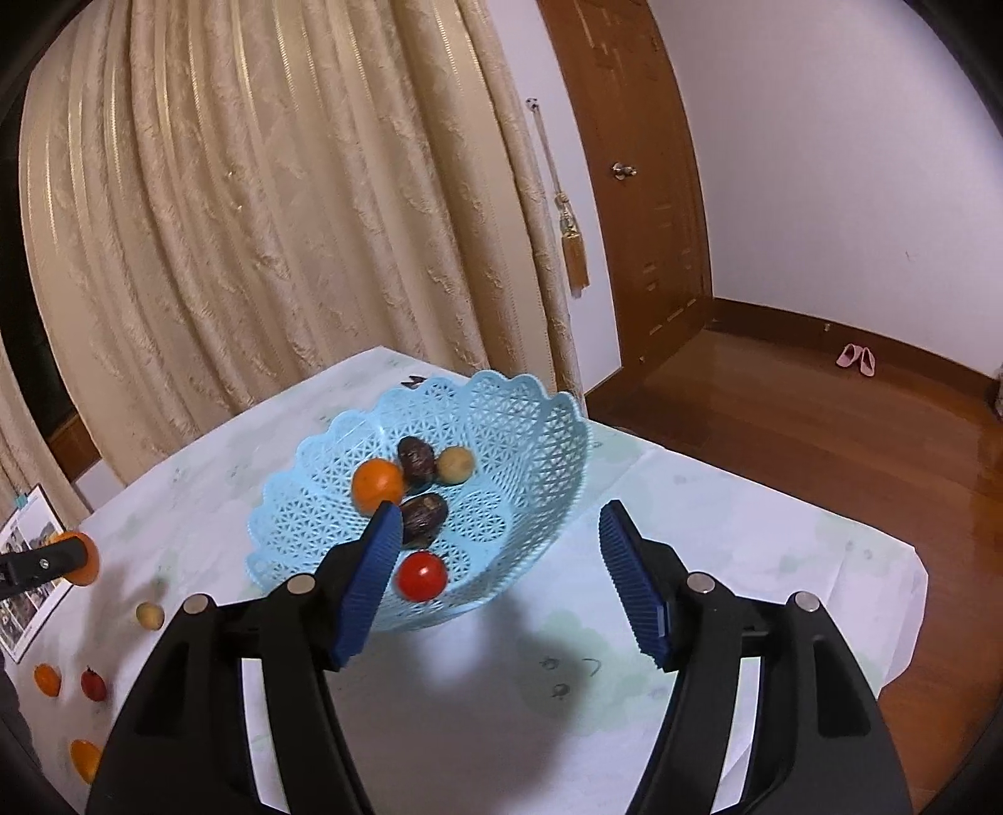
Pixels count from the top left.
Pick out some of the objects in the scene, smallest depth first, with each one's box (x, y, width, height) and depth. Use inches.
1. red tomato: [396, 551, 52, 51], 7.0 in
2. dark brown fruit: [401, 493, 47, 56], 8.3 in
3. dark brown fruit: [397, 436, 39, 51], 9.9 in
4. gold curtain tassel: [527, 98, 62, 199], 45.1 in
5. brown wooden door: [538, 0, 174, 369], 59.1 in

